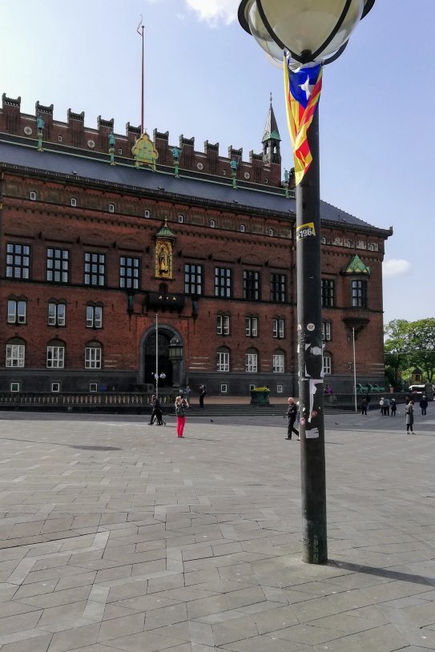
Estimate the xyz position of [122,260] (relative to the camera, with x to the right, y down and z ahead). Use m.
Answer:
(-7.59, -5.24, 45.12)

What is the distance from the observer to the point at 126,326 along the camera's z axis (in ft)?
146

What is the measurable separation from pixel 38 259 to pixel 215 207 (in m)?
15.9

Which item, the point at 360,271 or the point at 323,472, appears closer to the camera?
the point at 323,472

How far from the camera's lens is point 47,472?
11.9 meters

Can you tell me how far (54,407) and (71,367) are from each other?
7424mm

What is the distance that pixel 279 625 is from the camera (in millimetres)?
4340

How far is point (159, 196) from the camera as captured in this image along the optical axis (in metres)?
46.2

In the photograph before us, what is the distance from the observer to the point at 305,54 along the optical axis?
602 cm

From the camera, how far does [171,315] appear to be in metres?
46.8

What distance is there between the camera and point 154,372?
46.1 m

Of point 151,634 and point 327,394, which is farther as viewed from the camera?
point 327,394

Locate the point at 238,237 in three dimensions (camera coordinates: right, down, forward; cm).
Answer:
(187, -794, 5044)

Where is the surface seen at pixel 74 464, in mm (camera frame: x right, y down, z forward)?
(-3364, 3279, 13266)

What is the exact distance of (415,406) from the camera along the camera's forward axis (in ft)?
178

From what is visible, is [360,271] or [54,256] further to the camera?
[360,271]

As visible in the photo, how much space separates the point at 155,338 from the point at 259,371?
1032 centimetres

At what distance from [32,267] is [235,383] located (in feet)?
62.9

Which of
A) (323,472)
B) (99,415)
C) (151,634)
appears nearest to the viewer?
(151,634)

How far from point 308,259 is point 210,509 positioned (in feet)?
14.6

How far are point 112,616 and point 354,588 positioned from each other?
2.18 meters

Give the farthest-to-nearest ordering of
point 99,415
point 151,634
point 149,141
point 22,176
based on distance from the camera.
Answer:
point 149,141 > point 22,176 > point 99,415 > point 151,634

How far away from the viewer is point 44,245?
42000 millimetres
